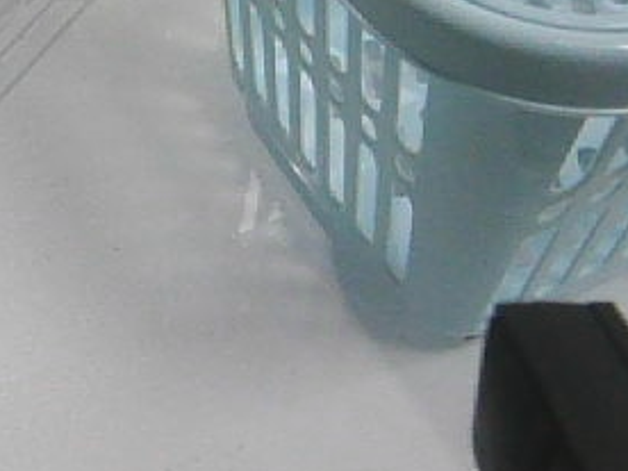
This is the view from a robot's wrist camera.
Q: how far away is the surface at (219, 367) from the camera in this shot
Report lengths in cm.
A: Approximately 40.9 cm.
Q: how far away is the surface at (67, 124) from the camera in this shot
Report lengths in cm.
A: Approximately 47.0 cm.
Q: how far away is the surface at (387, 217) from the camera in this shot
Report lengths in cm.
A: Approximately 38.2 cm.
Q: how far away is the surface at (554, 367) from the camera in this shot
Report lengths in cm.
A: Approximately 10.1 cm.
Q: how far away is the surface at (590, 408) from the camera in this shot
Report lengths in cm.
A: Approximately 9.5 cm.
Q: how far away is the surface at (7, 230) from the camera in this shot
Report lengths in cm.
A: Approximately 43.5 cm.
